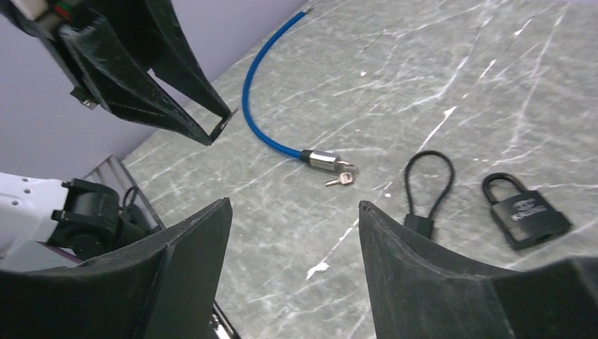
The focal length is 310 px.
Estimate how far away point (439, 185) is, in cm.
39.2
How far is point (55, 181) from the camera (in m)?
0.379
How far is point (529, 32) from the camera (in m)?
0.485
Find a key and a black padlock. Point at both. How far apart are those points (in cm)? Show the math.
Key: pixel (345, 178), depth: about 44.2 cm
Black padlock: pixel (532, 222), depth: about 30.9 cm
Offset across the image: about 17.8 cm
Depth offset = 44.2 - 30.9 = 13.3 cm
Distance = sqrt(offset across the image^2 + depth offset^2) = sqrt(17.8^2 + 13.3^2) = 22.2 cm
